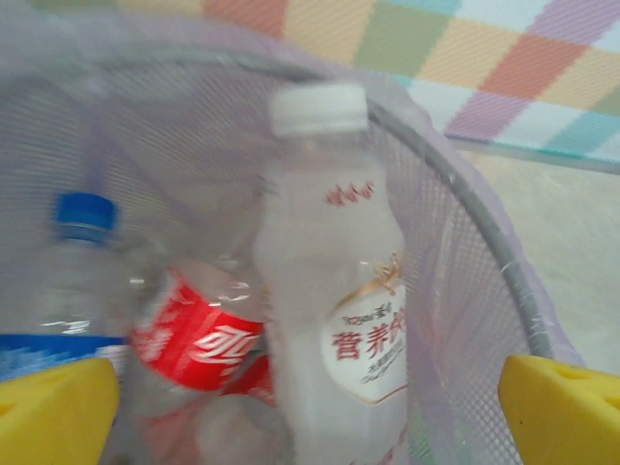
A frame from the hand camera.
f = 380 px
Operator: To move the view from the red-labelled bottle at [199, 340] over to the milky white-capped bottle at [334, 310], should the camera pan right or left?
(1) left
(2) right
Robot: (2)
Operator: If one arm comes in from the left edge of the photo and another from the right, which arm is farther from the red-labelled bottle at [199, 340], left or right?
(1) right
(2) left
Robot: (1)
